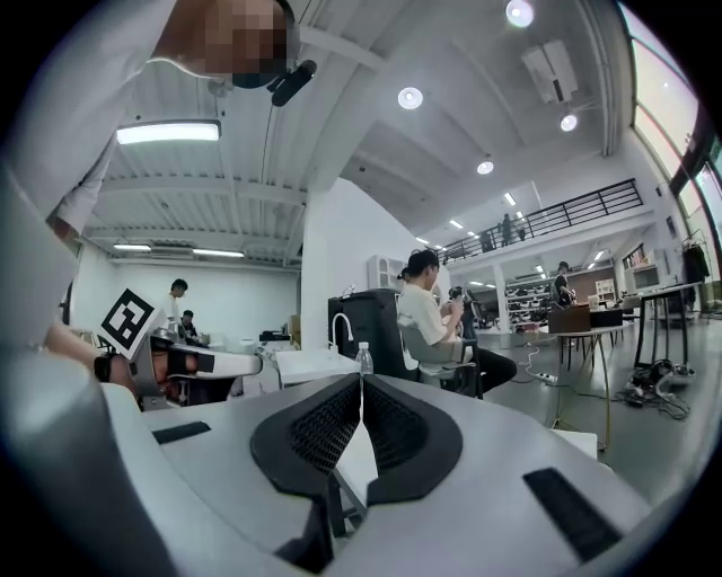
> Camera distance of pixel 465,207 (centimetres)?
485.9
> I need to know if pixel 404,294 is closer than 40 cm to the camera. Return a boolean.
False
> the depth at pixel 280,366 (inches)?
36.1
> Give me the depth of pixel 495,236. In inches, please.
176.2
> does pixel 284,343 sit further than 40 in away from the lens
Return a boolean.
True
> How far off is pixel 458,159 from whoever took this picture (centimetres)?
397.2
